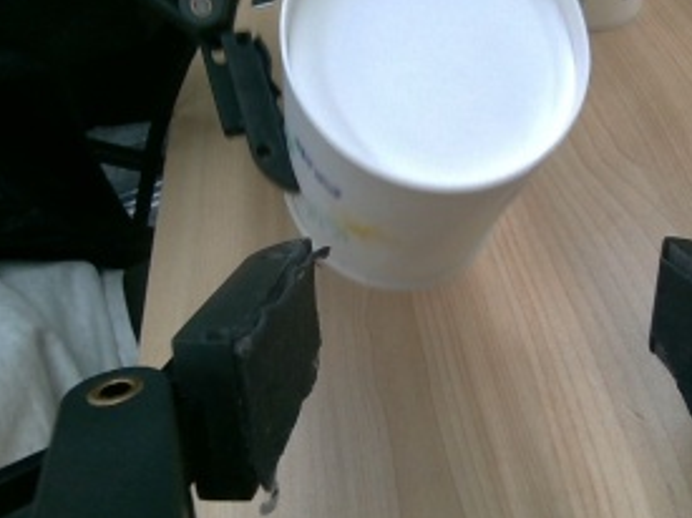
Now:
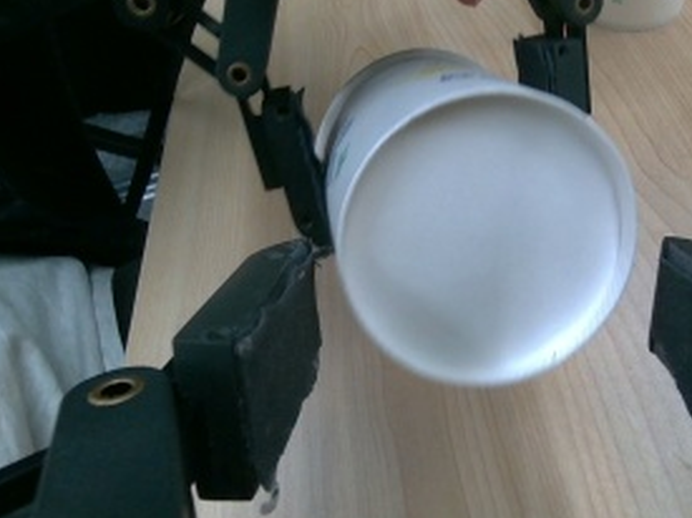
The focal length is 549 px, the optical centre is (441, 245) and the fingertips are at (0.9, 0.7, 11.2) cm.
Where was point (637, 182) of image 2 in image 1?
[598, 170]
